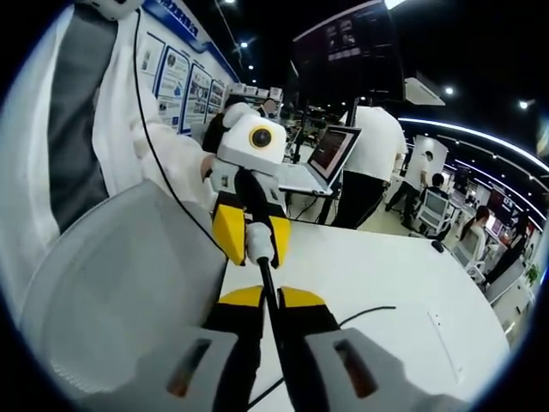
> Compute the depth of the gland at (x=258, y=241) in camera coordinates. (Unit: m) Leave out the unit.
0.131
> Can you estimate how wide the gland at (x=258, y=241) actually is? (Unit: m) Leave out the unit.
0.019
